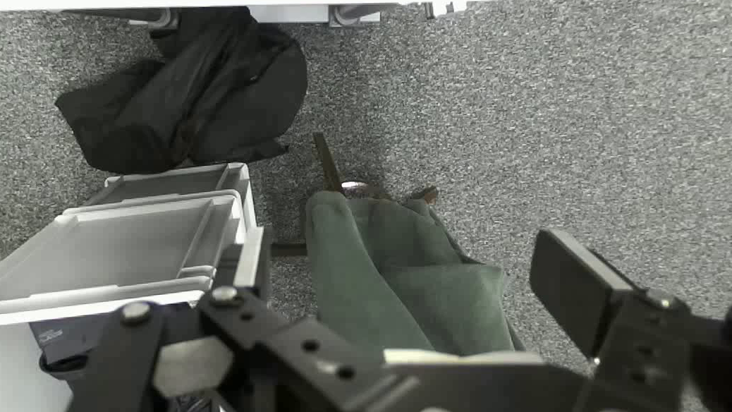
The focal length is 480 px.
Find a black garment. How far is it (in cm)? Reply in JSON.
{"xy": [192, 99], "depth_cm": 109.0}
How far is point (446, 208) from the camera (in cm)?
141.3
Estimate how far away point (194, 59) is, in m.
1.050
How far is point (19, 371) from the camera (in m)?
0.817
